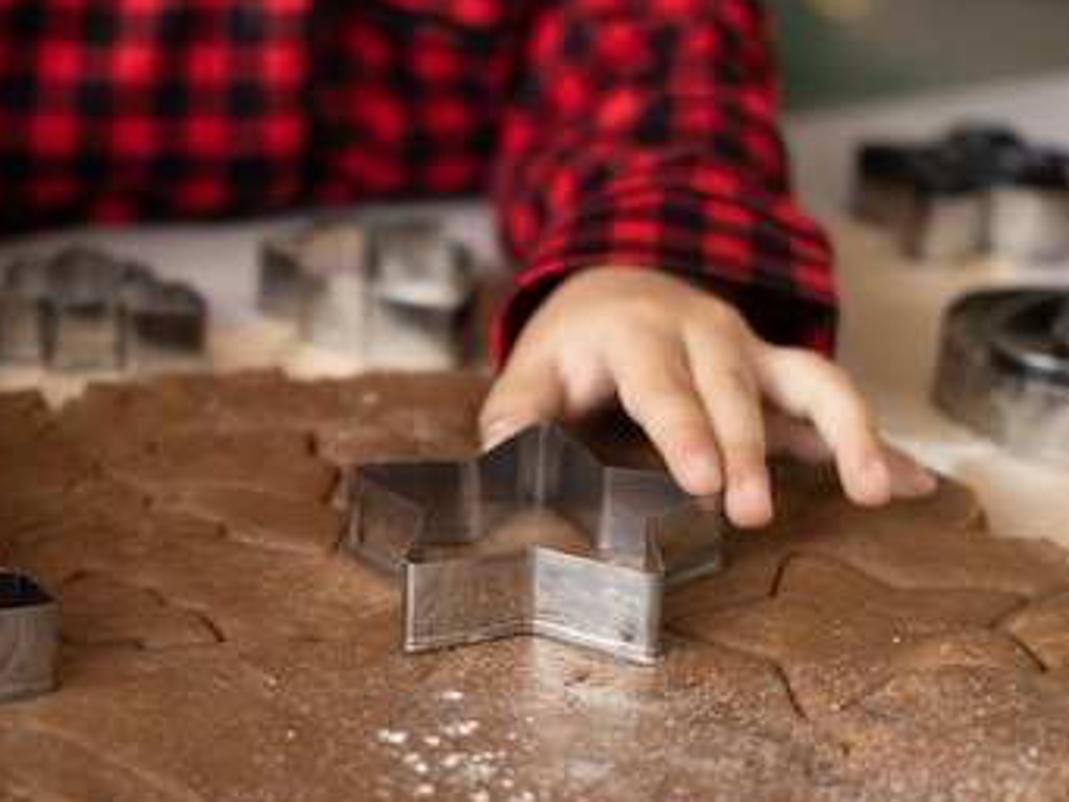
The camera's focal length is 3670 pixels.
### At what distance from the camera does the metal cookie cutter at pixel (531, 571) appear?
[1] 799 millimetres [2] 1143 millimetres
1

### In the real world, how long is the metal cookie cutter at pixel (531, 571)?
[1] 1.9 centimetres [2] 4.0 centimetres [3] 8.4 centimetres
3

